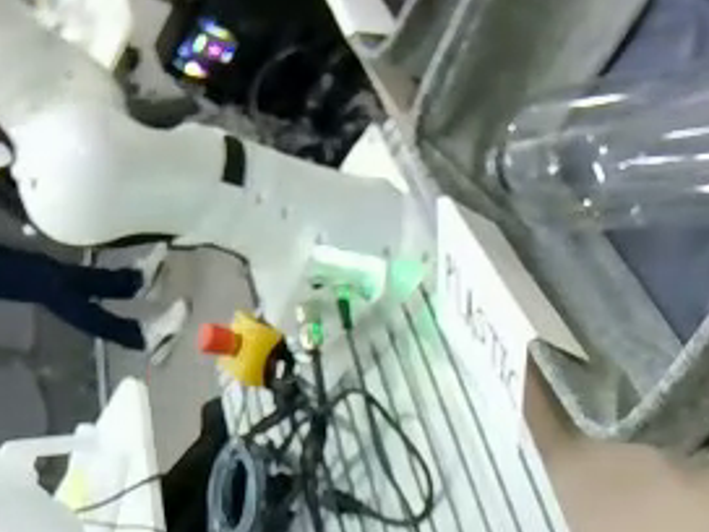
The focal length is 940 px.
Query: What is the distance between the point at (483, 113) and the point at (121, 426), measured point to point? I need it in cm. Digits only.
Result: 77.0
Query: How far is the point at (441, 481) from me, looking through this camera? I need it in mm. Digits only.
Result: 843
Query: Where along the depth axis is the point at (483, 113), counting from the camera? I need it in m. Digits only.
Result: 0.619
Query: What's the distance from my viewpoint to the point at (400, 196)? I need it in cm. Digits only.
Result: 101.2
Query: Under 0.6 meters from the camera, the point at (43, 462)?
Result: no
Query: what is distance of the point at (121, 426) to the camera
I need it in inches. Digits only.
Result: 47.5
